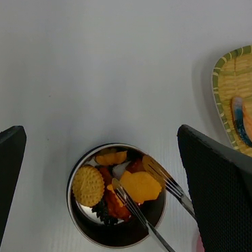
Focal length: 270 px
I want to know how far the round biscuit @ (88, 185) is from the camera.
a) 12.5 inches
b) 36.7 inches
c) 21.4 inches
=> a
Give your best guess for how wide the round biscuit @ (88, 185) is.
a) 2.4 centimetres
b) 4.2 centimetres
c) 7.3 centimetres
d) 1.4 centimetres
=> b
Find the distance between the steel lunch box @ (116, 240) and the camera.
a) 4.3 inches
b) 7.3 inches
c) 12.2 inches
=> c
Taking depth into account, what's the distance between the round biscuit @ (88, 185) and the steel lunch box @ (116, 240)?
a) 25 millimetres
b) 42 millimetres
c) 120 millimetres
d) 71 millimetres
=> d
